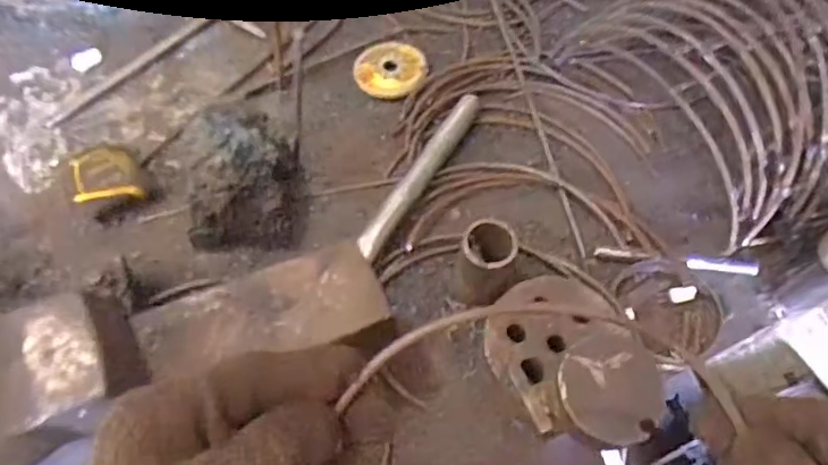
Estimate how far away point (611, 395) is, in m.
0.423
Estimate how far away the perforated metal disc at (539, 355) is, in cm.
47.5
